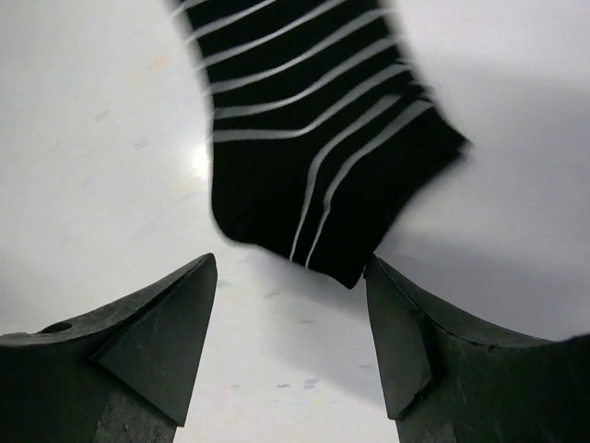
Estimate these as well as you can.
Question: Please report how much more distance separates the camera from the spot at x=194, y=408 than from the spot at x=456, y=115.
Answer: About 9.4 centimetres.

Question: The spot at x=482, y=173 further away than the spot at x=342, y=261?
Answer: No.

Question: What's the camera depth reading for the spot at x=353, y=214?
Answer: It's about 14.5 centimetres away.

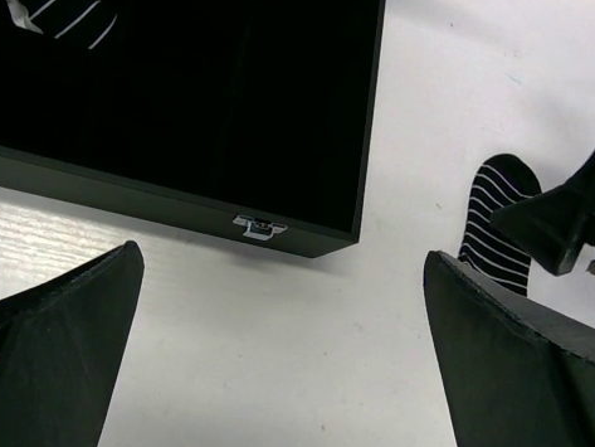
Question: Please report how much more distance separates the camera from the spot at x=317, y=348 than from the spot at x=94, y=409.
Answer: About 24.8 centimetres.

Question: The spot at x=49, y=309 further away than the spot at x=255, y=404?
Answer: No.

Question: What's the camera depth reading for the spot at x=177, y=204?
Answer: It's about 28.7 centimetres away.

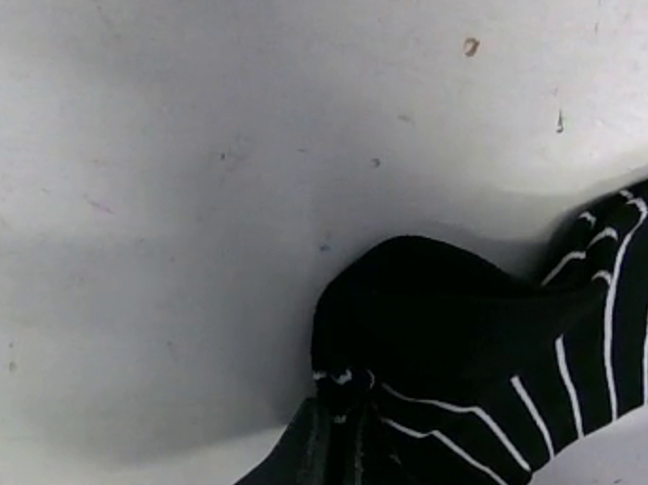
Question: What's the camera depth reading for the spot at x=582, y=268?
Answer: It's about 14.8 centimetres away.

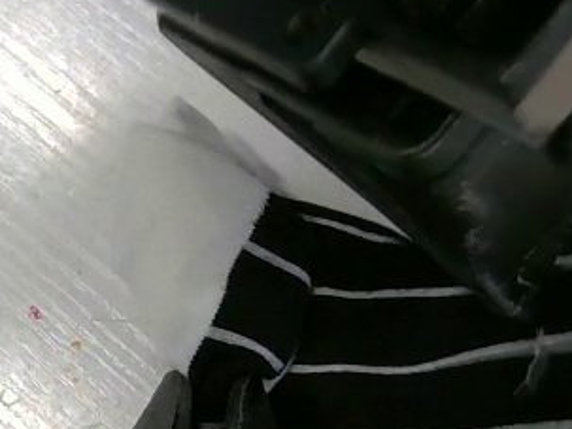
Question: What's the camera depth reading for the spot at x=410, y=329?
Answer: It's about 15.4 centimetres away.

